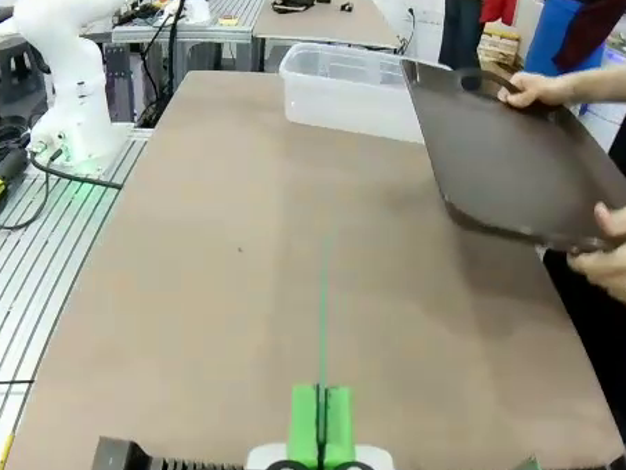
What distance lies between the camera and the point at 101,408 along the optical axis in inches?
15.85

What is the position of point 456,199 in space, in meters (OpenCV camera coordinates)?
(0.128, -0.033, 0.430)

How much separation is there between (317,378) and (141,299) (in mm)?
213

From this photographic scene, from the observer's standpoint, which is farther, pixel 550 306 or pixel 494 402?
pixel 550 306

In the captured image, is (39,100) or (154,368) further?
(39,100)

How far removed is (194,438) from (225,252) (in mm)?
250

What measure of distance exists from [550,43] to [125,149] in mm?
1826

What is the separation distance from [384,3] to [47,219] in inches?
119.09

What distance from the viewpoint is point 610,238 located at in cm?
39.6

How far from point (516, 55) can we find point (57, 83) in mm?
3019

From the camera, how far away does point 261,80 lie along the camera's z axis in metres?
1.043

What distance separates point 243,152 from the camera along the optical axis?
785 mm

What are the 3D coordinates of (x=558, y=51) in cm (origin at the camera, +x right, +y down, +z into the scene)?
(105.8, -81.9, 187.6)

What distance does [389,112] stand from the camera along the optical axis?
0.828m

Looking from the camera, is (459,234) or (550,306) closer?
(550,306)

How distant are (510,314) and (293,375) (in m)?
0.274

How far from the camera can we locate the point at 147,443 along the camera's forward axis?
15.04 inches

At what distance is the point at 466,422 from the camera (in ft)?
1.407

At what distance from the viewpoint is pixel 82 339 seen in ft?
1.518

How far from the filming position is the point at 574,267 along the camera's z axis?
0.413 metres

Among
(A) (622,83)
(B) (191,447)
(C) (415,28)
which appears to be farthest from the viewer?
(C) (415,28)

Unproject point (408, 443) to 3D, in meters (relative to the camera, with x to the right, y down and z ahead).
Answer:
(0.085, 0.183, 0.407)

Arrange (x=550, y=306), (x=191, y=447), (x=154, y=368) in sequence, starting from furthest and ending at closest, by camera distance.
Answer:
(x=550, y=306) > (x=154, y=368) > (x=191, y=447)
